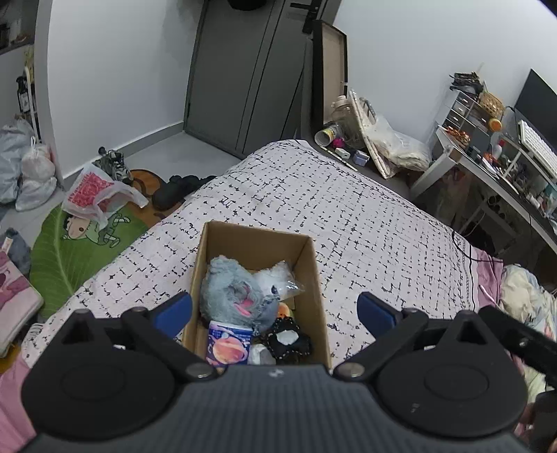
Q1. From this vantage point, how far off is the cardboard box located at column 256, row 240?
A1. It's about 37.9 cm away.

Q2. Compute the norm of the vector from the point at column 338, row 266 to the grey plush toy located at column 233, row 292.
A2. Approximately 23.3 cm.

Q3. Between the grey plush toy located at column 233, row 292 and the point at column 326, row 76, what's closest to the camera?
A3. The grey plush toy located at column 233, row 292 sits closer.

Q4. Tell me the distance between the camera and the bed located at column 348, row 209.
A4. The bed located at column 348, row 209 sits about 61.6 cm away.

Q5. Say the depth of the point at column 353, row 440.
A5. Around 3.6 cm.

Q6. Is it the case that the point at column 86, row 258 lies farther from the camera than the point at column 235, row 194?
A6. Yes

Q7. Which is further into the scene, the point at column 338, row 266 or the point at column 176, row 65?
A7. It's the point at column 176, row 65.

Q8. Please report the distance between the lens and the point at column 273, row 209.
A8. 54.0 cm, roughly.

